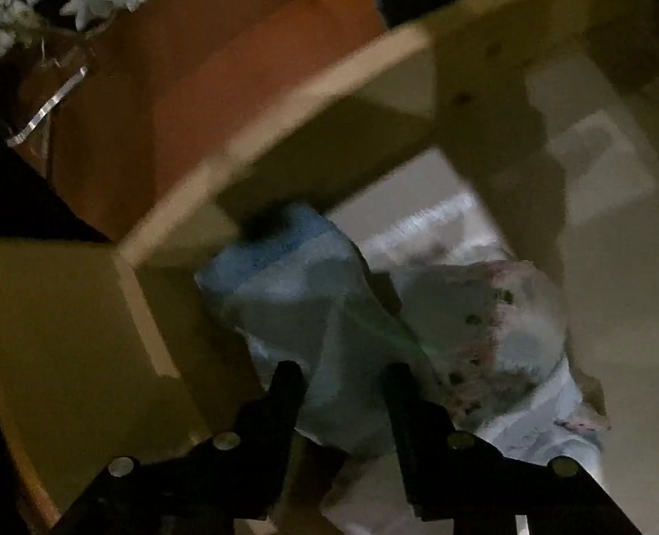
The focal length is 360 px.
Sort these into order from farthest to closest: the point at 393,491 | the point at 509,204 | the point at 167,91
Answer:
the point at 167,91
the point at 509,204
the point at 393,491

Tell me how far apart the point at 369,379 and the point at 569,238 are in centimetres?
10.6

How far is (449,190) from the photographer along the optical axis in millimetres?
142

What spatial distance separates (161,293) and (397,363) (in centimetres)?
9.2

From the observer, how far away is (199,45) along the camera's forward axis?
0.529 meters

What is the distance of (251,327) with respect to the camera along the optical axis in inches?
5.19

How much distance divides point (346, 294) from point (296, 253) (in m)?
0.024

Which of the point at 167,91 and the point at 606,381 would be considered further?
the point at 167,91

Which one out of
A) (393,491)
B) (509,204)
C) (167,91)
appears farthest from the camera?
(167,91)

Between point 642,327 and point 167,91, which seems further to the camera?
point 167,91

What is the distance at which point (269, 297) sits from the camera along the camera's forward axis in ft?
0.423

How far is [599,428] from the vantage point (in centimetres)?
11.9

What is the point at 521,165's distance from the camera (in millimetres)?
136

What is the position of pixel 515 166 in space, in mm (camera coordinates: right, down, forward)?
(81, -46, 137)

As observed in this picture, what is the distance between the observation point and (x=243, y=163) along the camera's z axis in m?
0.102

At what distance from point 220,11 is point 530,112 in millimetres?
644

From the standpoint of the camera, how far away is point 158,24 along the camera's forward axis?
1.850 feet

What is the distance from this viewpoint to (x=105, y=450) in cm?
8.0

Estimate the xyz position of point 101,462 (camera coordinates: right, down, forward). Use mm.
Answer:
(-68, 56, 77)

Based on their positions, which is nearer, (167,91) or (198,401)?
(198,401)

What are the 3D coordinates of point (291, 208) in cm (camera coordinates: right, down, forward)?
(-1.5, -2.2, 13.4)

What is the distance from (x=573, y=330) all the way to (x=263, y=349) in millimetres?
133

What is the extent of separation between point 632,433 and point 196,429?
0.666 feet
